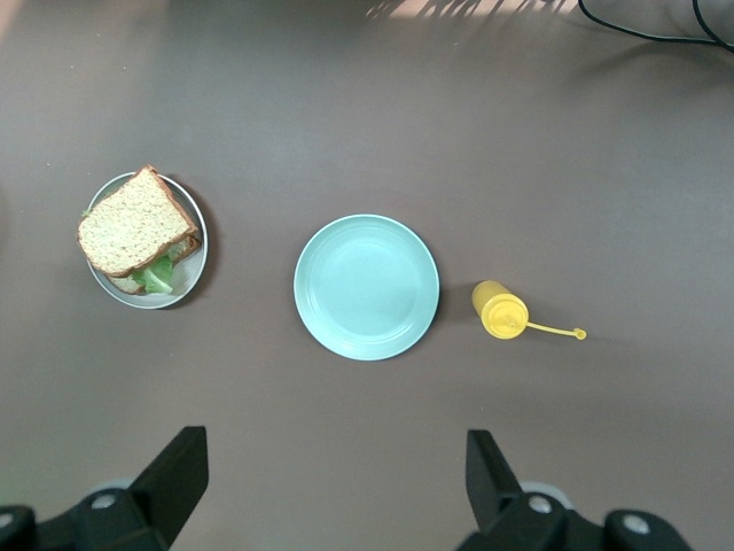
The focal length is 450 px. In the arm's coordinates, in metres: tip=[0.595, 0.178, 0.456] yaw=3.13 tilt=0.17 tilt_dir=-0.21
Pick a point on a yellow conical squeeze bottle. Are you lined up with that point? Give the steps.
Yellow conical squeeze bottle: at (502, 312)
Going straight down, the gripper lands at: (413, 293)
Error right in the picture: about 0.100 m
Error up in the picture: about -0.001 m
Picture right, in the arm's axes = (cos(yaw), sin(yaw)) = (cos(3.13), sin(3.13)) = (-1.000, 0.012)
Picture up, in the arm's axes = (-sin(yaw), cos(yaw)) = (-0.012, -1.000)
Move = error right * picture right + error up * picture up = 0.100 * (-1.000, 0.012) + (-0.001) * (-0.012, -1.000) = (-0.100, 0.002) m
New position = tip + move = (0.595, 0.178) + (-0.100, 0.002) = (0.495, 0.180) m
Distance to move = sqrt((-0.100)^2 + 0.002^2) = 0.100 m
Lined up (within 0.02 m)? 0.100 >= 0.02, so no
